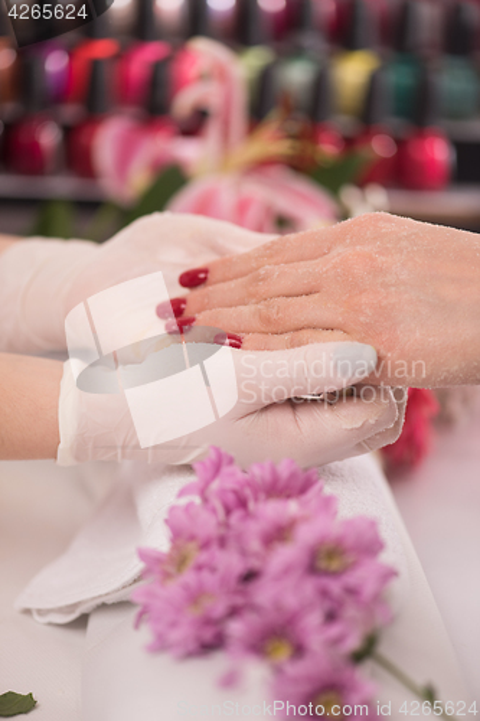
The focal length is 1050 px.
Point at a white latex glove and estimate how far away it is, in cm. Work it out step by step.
Location: (248, 413)
Opposite edges: (61, 430), (401, 404)
Size in the image = √((401 - 61)² + (430 - 404)²) = 341 px
Physical size ≈ 19.0 cm
Distance from the camera = focal length × physical size / size in the image = 1050 × 19.0 / 341 = 58.5 cm
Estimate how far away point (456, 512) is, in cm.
68.9
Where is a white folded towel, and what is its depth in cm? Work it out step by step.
Location: (146, 525)
Opposite edges: (19, 597), (388, 491)
Size in the image = √((388 - 19)² + (597 - 491)²) = 384 px
Physical size ≈ 22.1 cm
Distance from the camera = focal length × physical size / size in the image = 1050 × 22.1 / 384 = 60.4 cm
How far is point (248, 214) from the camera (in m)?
0.882
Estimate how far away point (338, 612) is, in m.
0.435
